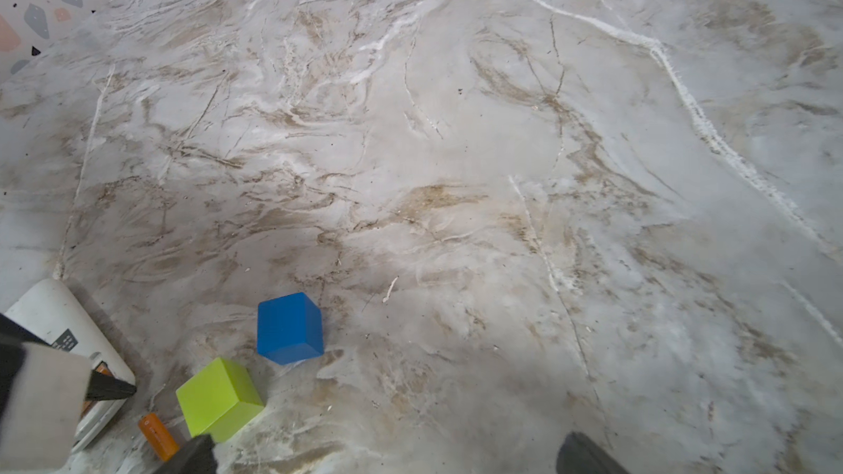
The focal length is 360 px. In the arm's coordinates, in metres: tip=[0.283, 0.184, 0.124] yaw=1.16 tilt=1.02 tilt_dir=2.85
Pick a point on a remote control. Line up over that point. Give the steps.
Remote control: pixel (50, 315)
Going straight down, the gripper lands at: (423, 465)
Offset right in the image ~ -0.264 m
Offset up in the image ~ 0.091 m
Image right, in the arm's axes = (cos(yaw), sin(yaw)) = (cos(1.16), sin(1.16)) = (0.399, 0.917)
Image up, in the arm's axes = (-sin(yaw), cos(yaw)) = (-0.917, 0.399)
Move = offset right * image right + offset up * image up = -0.264 * (0.399, 0.917) + 0.091 * (-0.917, 0.399) = (-0.189, -0.206) m
Goal = tip + move = (0.283, 0.184) + (-0.189, -0.206) = (0.094, -0.022) m
Distance to move = sqrt((-0.189)**2 + (-0.206)**2) = 0.280 m
Already lined up (within 0.02 m)? 0.280 >= 0.02, so no
